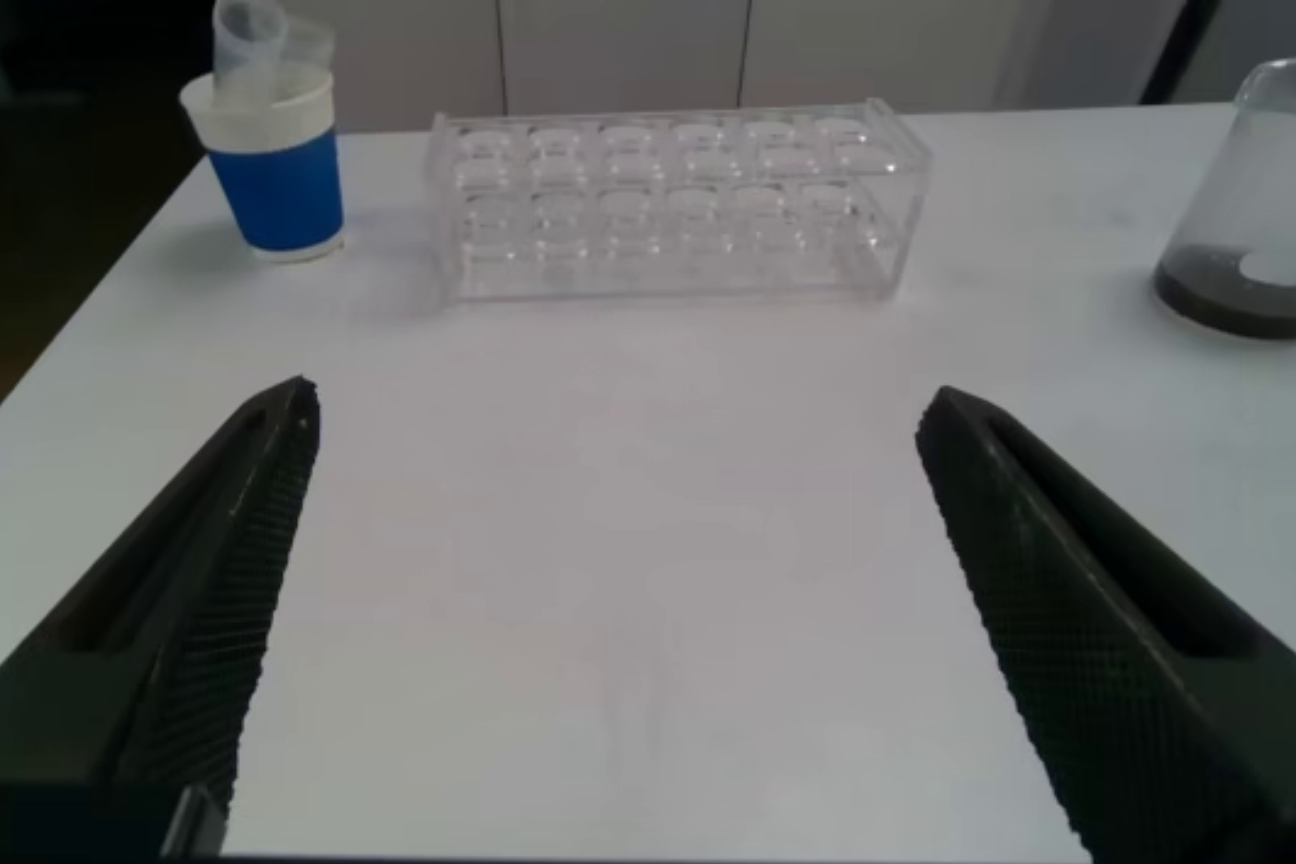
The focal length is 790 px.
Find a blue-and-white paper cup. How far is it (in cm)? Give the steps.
Location: (269, 145)
Edge pixels: (217, 170), (336, 159)
Apparent span = sqrt((336 - 217)^2 + (170 - 159)^2) = 120 px
Real span: about 6.2 cm
Distance = focal length * real span / apparent span = 790 * 6.2 / 120 = 40.8 cm
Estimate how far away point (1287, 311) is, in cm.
35.3
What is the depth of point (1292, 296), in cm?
34.9
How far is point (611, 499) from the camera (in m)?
0.31
